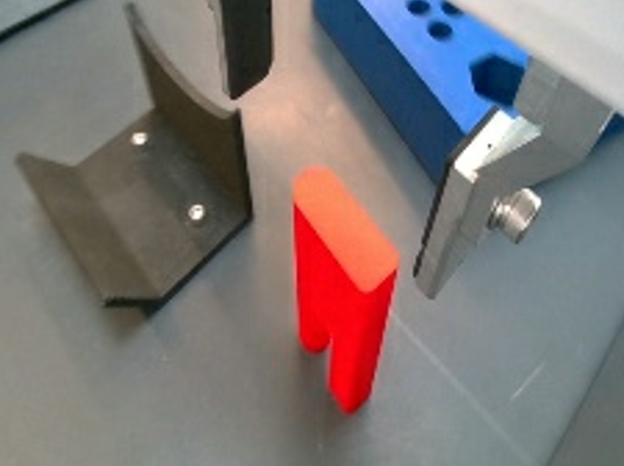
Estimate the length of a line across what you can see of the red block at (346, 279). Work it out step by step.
Actual size ≈ 10.0 cm
Endpoints: (346, 190), (346, 409)
Size in pixels = 409 - 190 = 219 px
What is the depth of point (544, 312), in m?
0.273
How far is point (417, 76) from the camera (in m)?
0.299
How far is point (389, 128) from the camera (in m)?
0.347
